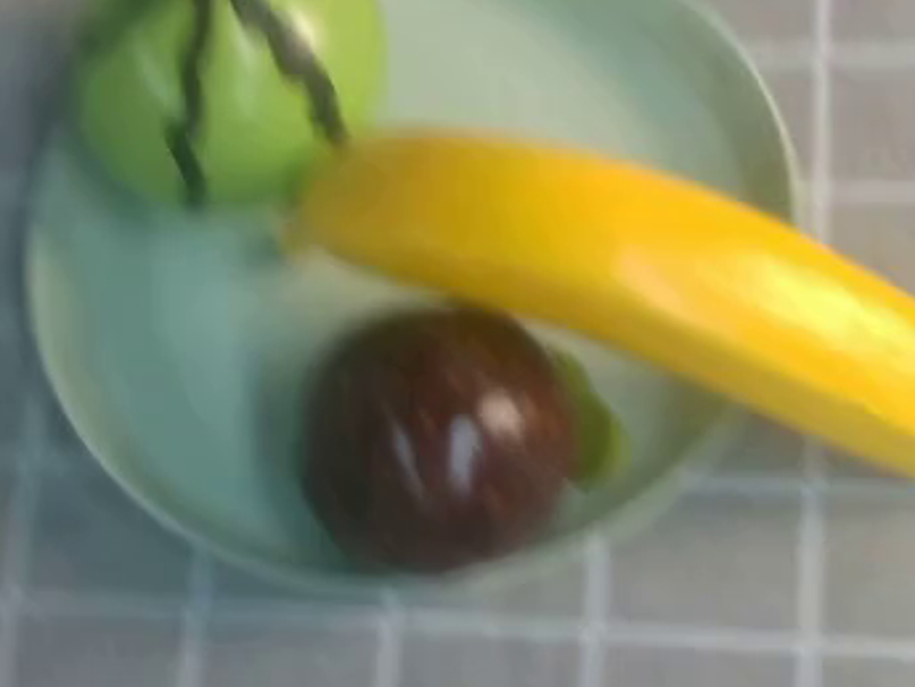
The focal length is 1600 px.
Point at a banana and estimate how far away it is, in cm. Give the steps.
Location: (667, 293)
Edge pixels: (659, 365), (723, 197)
Size in the image = sqrt((723 - 659)**2 + (365 - 197)**2) = 180 px
Actual size ~ 3.7 cm
Depth = focal length * actual size / size in the image = 1600 * 3.7 / 180 = 32.9 cm
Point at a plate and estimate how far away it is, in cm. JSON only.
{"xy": [152, 364], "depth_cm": 41.6}
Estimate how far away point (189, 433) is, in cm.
41.0
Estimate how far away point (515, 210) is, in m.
0.336
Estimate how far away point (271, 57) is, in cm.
36.2
